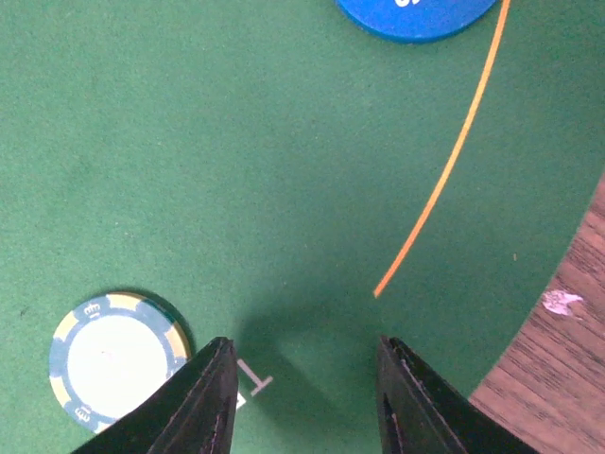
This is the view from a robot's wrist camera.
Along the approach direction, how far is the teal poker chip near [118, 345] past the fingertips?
5mm
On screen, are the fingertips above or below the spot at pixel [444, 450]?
above
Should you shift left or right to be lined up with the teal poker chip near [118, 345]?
left
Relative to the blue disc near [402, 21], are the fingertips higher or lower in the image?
lower
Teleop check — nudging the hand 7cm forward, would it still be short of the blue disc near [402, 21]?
no
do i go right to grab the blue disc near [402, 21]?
yes
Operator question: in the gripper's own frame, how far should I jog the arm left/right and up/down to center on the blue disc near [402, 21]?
right: 23mm; up: 79mm
